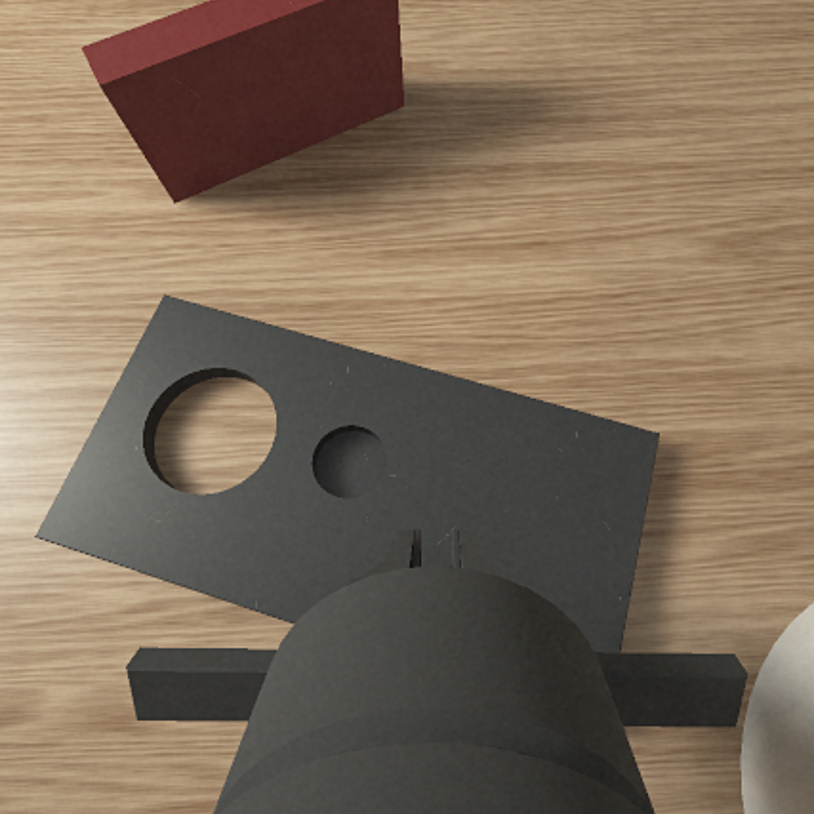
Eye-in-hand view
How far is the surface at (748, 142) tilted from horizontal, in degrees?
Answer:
Roughly 0°.
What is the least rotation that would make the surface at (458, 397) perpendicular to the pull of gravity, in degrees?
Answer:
Roughly 0°.
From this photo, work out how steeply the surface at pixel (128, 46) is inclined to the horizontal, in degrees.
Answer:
Roughly 0°.
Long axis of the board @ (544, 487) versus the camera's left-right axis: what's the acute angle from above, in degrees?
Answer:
Roughly 18°.
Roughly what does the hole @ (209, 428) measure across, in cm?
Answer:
Roughly 5.0 cm.
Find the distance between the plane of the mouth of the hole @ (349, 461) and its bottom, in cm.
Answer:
Roughly 0.7 cm.
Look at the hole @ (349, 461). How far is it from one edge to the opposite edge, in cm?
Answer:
Roughly 2.7 cm.
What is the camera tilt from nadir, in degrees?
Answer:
Roughly 20°.
